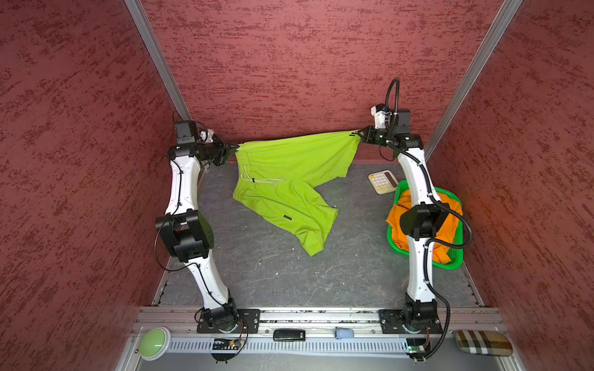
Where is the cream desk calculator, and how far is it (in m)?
(383, 182), 1.139 m
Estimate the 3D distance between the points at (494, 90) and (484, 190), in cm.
36.4
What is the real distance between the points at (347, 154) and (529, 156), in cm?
59.4
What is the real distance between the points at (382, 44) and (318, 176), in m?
0.573
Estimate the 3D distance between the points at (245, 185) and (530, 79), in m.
1.078
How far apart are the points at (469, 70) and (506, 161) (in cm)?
39.8
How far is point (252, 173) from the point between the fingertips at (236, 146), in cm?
16.7
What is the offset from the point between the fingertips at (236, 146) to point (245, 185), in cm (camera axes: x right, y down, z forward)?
-1.2, 15.4, 16.6
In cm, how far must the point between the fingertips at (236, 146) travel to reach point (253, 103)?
25.4
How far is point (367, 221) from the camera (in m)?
1.017
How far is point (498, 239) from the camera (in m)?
0.781
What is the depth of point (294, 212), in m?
0.996
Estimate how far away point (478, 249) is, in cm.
87.7
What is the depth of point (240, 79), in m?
0.922
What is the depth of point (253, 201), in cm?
103.2
